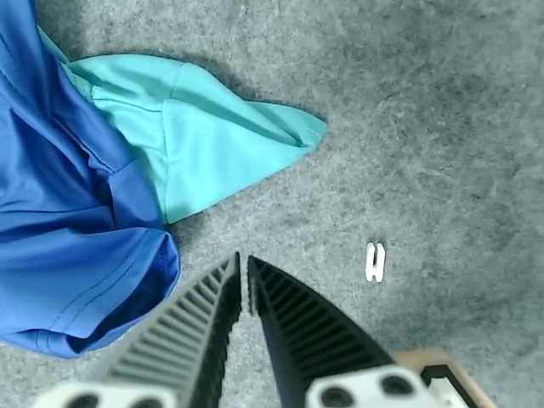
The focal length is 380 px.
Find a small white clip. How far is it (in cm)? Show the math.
Position in the image: (375, 251)
Edges: (374, 276), (376, 244)
Apparent span = √((376 − 374)² + (276 − 244)²) = 32 px
True span ≈ 2.0 cm
Distance from the camera = focal length × true span ÷ apparent span = 380 × 2.0 ÷ 32 = 23.8 cm
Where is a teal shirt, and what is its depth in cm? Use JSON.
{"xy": [205, 144], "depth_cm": 20.3}
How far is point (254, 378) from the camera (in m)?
0.260
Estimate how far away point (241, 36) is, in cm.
20.8
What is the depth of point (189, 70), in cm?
19.9
